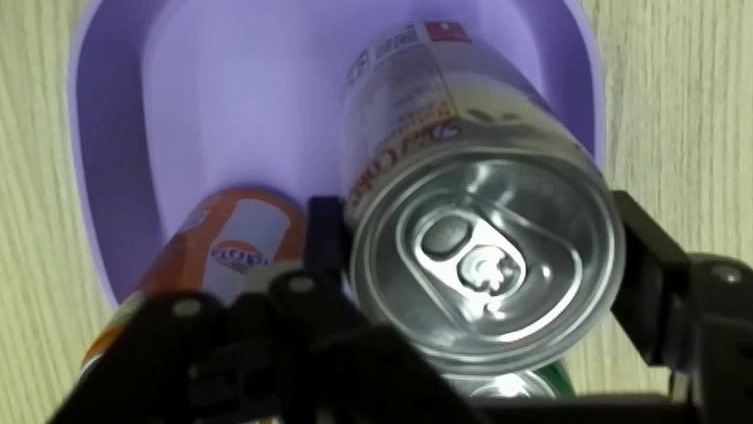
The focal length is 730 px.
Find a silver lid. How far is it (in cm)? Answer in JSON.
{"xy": [485, 261], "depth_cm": 14.8}
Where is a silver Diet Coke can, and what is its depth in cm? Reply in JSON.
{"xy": [481, 213], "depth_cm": 14.5}
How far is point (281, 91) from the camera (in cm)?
27.6
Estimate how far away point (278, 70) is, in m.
0.274
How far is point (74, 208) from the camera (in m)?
0.306
